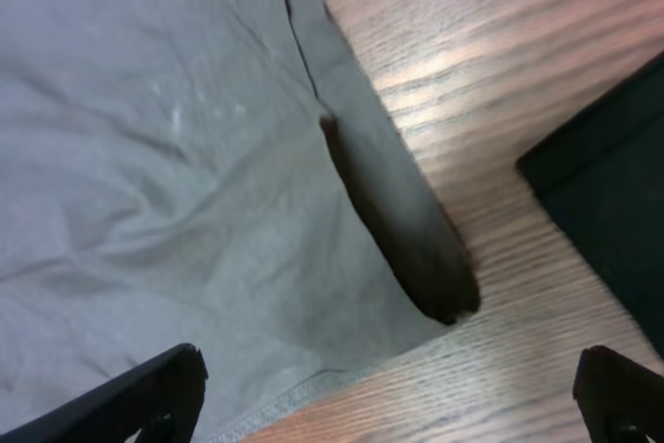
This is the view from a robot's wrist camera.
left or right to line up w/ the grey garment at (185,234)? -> left
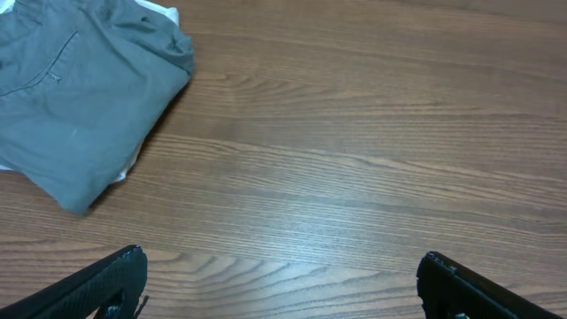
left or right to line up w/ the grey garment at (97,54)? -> left
